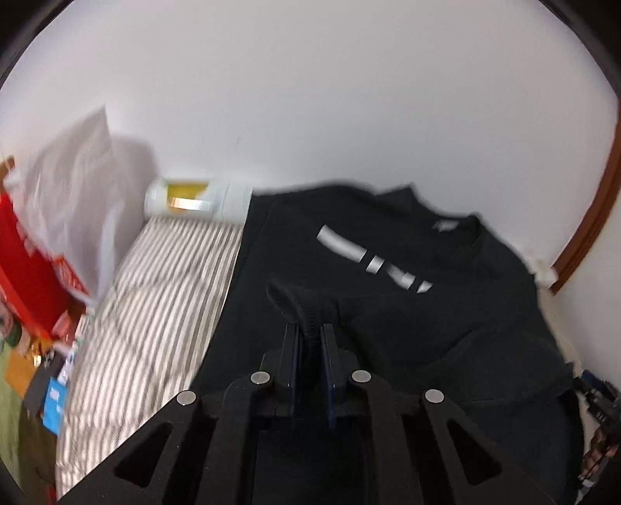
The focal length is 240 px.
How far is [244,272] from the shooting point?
211 mm

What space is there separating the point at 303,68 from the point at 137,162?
10.45 inches

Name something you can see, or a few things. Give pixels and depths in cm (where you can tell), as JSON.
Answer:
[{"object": "black sweatshirt", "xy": [408, 311], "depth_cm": 20.4}, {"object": "striped mattress", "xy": [155, 311], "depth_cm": 19.6}, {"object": "white plastic bag", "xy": [70, 187]}, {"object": "red box", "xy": [27, 272]}]

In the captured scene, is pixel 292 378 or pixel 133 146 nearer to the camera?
pixel 292 378

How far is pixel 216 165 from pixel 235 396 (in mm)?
309

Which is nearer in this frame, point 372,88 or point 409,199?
point 372,88

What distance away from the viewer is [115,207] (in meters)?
0.248

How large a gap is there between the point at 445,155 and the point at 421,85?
0.112 meters

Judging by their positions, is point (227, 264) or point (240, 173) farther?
point (240, 173)

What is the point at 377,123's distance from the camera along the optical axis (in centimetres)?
26.0

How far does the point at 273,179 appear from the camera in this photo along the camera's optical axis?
0.311 m

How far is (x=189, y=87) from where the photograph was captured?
0.212 meters

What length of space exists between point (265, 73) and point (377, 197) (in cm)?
21.8

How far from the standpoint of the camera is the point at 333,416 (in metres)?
0.065

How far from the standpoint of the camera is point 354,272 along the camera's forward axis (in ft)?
0.792

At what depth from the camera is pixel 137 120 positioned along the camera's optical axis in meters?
0.226

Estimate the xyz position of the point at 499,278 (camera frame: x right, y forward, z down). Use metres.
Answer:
(0.315, 0.298, 0.014)

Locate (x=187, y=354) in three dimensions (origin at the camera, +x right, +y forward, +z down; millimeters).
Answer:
(-103, 178, 72)
